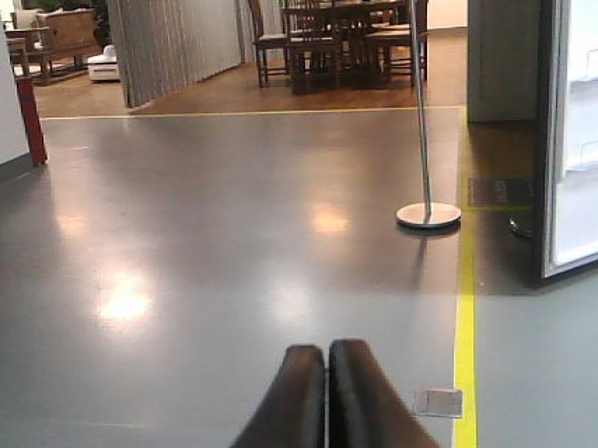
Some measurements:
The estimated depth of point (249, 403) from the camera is 5.6 ft.
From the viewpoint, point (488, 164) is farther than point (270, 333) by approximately 5.0 ft.
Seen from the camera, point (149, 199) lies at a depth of 11.4 ft.
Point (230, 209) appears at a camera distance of 10.6 ft.
